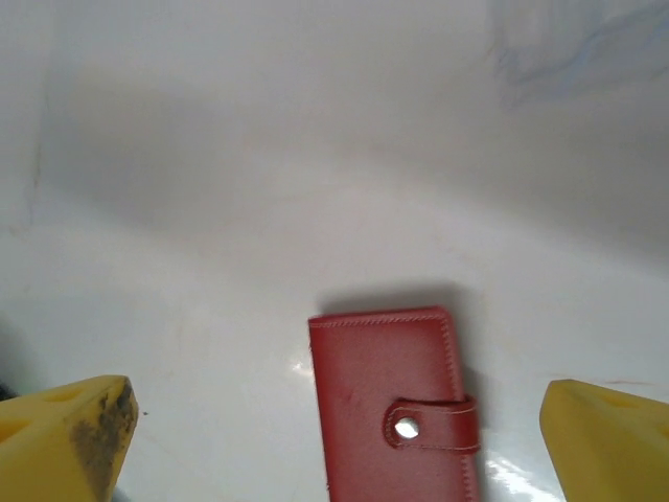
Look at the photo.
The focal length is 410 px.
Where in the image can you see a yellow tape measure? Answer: This photo doesn't show any yellow tape measure.
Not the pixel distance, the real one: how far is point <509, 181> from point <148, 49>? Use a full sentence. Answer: Point <148, 49> lies at a distance from point <509, 181> of about 268 mm.
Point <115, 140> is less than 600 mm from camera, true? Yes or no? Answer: Yes
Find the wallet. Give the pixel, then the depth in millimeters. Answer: <392, 403>, 193 mm
